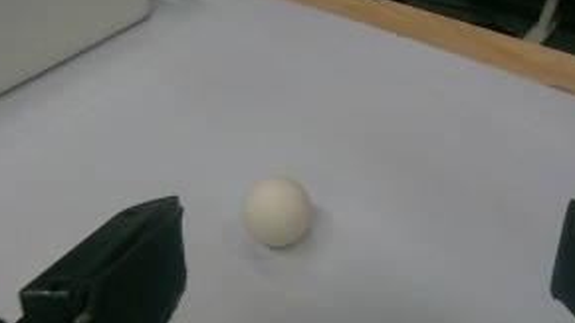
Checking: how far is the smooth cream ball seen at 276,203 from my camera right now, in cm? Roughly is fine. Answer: 23
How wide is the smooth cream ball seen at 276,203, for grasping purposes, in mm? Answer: 37
